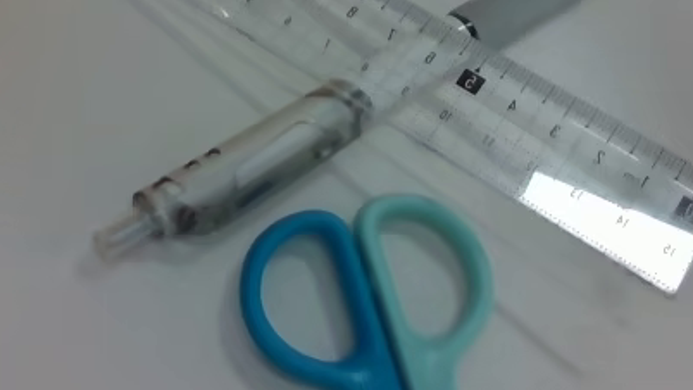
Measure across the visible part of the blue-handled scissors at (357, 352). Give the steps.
True span: about 4.0 cm
Edges: (262, 352), (462, 352)
Span in the image = 462 - 262 = 200 px
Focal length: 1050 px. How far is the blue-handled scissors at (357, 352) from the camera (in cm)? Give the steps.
Depth = focal length * true span / span in the image = 1050 * 4.0 / 200 = 21.0 cm
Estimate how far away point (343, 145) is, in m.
0.227
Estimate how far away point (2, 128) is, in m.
0.225
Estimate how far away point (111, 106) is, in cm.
23.0
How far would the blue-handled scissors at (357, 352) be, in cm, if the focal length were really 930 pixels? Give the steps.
Depth = focal length * true span / span in the image = 930 * 4.0 / 200 = 18.6 cm
